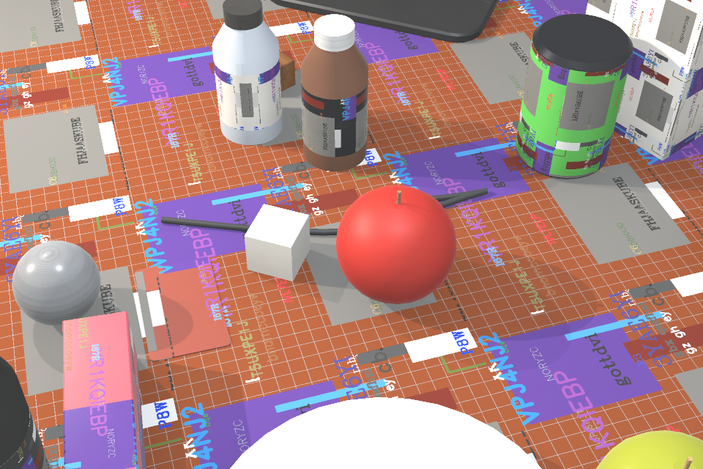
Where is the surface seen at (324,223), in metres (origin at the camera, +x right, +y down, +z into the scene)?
(-0.021, -0.009, 0.742)

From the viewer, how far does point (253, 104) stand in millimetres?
779

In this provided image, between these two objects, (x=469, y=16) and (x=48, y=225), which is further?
(x=469, y=16)

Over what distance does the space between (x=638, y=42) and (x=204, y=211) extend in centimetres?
35.9

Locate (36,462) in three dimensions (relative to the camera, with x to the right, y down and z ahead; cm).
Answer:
(-15.5, 11.2, 48.3)

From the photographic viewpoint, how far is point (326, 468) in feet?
1.895

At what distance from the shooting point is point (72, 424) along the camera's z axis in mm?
553

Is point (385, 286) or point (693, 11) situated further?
point (693, 11)

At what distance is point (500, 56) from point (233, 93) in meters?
0.269

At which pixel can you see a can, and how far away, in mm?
(572,94), 719 mm

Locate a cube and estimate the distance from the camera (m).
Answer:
[277,242], 0.677 m

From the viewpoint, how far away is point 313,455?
0.579m

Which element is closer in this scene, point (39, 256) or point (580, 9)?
point (39, 256)

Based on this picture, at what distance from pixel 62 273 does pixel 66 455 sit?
0.448ft

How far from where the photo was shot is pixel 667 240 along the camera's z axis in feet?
2.398

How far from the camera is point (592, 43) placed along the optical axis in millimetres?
721

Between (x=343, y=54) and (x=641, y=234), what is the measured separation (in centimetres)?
25.9

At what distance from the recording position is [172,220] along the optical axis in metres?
0.736

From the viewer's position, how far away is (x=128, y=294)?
2.256 ft
